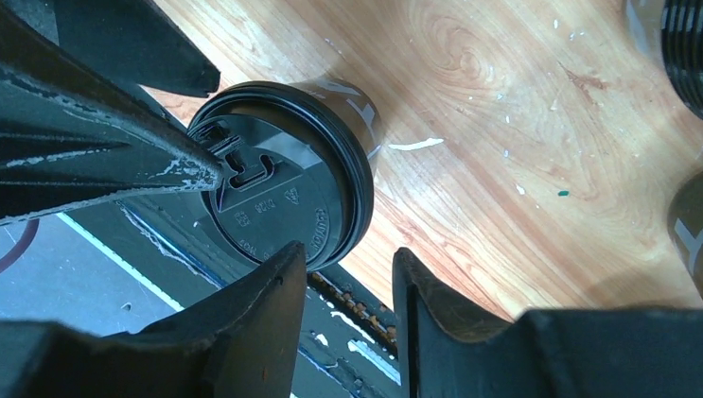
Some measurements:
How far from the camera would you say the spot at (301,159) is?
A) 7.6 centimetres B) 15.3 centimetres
B
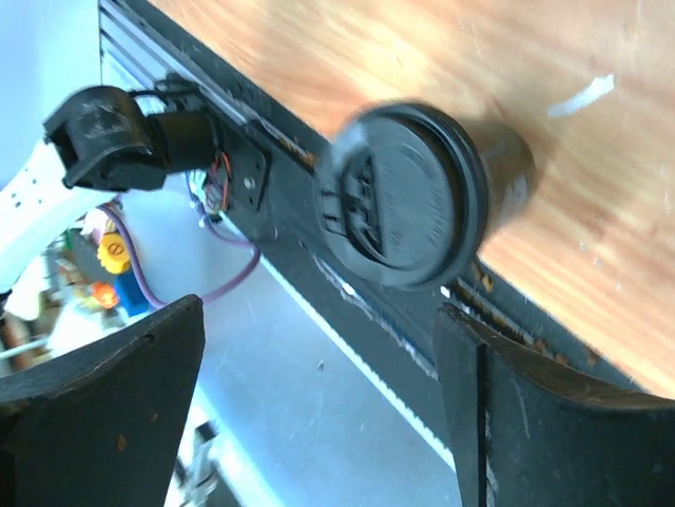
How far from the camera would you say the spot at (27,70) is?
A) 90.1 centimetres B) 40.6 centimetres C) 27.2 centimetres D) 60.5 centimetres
D
